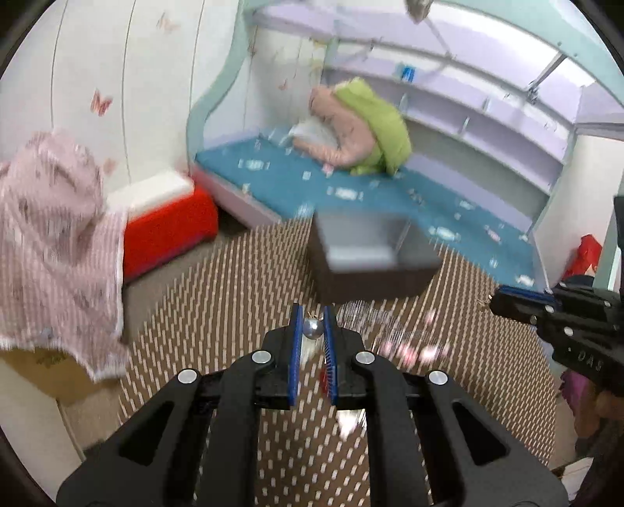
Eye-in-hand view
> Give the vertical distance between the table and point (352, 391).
It's 0.141 m up.
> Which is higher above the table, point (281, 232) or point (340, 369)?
Point (340, 369) is higher.
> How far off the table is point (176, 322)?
Its height is 0.000 m.
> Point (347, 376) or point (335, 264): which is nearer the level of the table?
Point (335, 264) is lower.
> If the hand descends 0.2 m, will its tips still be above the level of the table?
No.
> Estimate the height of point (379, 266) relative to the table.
It's 0.062 m up.
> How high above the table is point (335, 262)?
Its height is 0.066 m.
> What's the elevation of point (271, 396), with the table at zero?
It's 0.139 m up.
